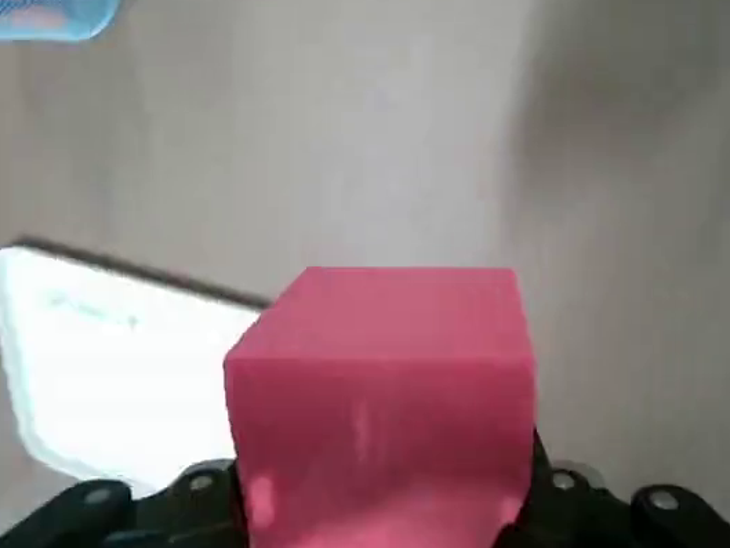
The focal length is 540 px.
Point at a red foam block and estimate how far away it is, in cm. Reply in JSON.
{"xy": [381, 402], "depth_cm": 10.2}
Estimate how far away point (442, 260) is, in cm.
32.1
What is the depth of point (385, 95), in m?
0.288
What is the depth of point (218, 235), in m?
0.344
